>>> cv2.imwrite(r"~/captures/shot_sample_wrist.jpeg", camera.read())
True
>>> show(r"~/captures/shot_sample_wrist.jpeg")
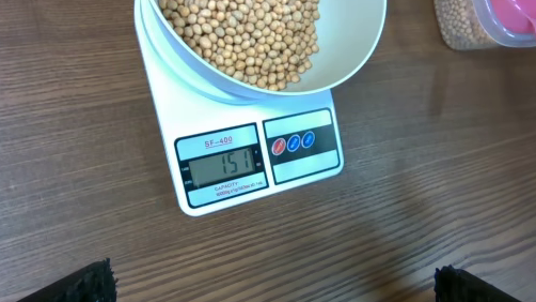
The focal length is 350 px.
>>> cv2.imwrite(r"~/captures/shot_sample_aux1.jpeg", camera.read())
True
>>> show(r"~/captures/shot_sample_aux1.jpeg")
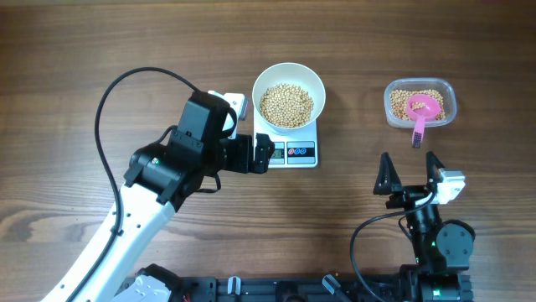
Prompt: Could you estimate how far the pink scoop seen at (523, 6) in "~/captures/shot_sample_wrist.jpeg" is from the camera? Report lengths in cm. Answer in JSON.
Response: {"estimate_cm": 35.8}

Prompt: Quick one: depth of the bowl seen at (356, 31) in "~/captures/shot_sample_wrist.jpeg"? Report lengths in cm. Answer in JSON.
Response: {"estimate_cm": 26.0}

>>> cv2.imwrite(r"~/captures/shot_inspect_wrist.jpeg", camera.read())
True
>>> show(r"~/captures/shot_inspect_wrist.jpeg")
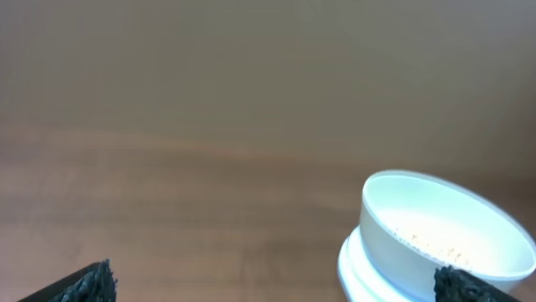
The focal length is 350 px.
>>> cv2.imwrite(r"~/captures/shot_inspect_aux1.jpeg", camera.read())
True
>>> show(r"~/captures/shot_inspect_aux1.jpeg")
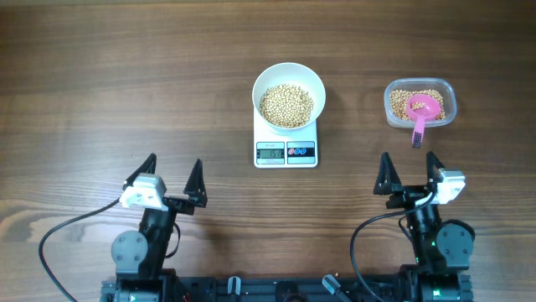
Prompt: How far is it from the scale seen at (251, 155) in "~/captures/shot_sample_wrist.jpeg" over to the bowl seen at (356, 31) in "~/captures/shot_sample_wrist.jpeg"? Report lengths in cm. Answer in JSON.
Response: {"estimate_cm": 12.6}

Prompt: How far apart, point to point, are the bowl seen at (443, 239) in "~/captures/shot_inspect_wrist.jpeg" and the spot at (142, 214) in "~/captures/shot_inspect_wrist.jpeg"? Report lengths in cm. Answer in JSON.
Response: {"estimate_cm": 35.7}

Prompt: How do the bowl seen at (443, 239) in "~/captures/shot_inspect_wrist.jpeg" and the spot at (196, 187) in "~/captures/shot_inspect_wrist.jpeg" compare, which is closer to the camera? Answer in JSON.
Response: {"estimate": "bowl seen at (443, 239) in \"~/captures/shot_inspect_wrist.jpeg\""}

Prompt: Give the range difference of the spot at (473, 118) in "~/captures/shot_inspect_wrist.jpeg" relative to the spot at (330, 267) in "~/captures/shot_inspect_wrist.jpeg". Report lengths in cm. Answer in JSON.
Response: {"estimate_cm": 30.7}

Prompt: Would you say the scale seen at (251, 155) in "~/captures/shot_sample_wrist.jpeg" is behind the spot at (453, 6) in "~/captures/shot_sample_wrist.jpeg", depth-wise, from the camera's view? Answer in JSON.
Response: {"estimate": false}

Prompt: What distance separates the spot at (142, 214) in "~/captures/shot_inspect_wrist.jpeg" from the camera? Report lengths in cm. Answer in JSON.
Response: {"estimate_cm": 41.5}

